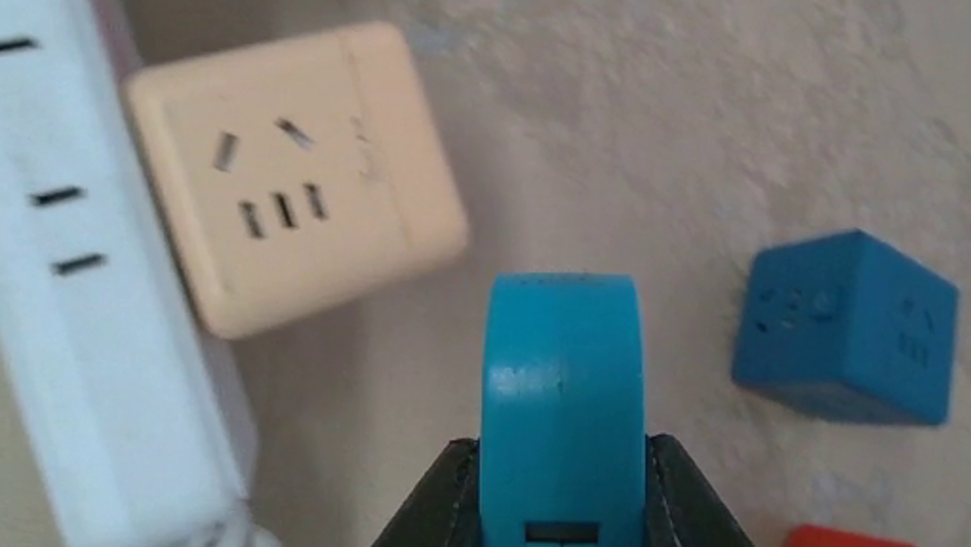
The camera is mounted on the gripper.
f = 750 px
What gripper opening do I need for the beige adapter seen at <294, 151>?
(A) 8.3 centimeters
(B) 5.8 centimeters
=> B
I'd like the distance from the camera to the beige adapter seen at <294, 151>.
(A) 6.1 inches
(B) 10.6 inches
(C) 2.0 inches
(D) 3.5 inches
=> A
